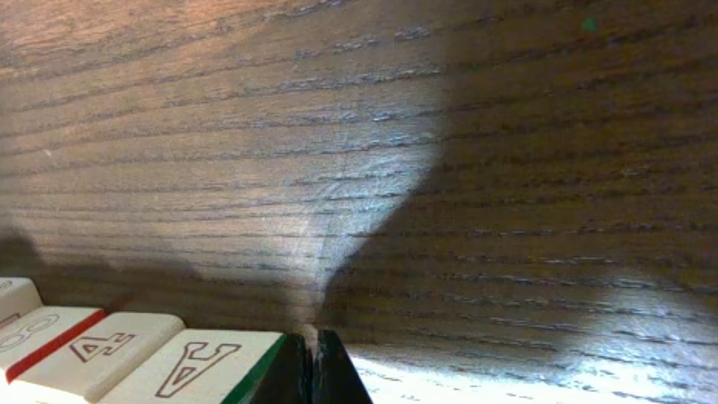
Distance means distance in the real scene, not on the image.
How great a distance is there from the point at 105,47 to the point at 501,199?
0.085 meters

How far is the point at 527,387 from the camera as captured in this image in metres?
0.090

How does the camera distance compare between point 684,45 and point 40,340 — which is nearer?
point 684,45

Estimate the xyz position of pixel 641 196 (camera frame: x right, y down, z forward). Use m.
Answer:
(0.038, -0.001, 0.073)

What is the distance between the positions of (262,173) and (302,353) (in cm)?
3.4

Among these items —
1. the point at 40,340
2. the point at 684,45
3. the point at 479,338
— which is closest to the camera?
the point at 684,45

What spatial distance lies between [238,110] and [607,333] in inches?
2.85

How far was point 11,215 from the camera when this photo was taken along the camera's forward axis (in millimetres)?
135

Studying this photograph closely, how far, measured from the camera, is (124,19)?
0.315 feet

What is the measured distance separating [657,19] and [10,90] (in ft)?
0.446

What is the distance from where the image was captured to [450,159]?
0.265 ft

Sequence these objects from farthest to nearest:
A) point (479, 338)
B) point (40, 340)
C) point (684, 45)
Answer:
point (40, 340)
point (479, 338)
point (684, 45)

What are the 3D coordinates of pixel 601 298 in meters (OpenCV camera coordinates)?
(0.036, 0.014, 0.079)

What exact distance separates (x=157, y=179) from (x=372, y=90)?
0.180 ft

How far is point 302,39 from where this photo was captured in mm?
83

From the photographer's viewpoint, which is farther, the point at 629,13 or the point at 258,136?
the point at 258,136

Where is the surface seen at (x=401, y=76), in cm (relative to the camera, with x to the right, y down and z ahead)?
(0.6, -2.0, 8.0)

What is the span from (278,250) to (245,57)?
0.125 feet

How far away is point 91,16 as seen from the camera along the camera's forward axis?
0.099m

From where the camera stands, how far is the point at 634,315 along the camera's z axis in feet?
0.259

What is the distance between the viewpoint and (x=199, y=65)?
0.305ft

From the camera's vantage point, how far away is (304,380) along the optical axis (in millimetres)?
79

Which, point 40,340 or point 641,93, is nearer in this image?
point 641,93
